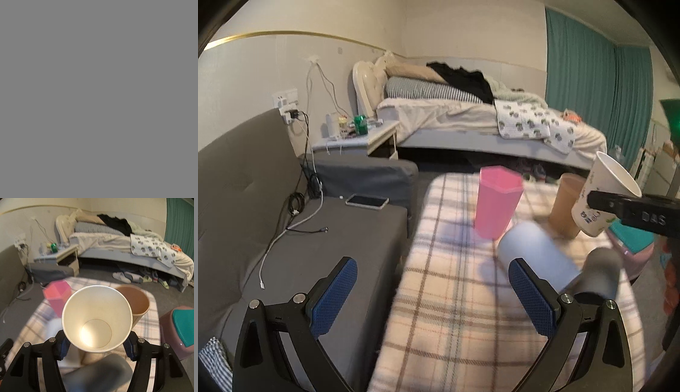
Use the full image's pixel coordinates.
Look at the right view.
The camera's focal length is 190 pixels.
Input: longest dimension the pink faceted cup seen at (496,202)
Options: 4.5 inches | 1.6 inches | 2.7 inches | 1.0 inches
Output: 4.5 inches
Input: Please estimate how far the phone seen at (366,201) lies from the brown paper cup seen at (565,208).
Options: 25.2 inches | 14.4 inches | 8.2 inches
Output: 25.2 inches
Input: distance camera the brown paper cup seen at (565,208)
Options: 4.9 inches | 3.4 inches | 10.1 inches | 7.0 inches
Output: 10.1 inches
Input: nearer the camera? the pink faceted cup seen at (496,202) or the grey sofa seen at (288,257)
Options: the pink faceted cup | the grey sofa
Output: the pink faceted cup
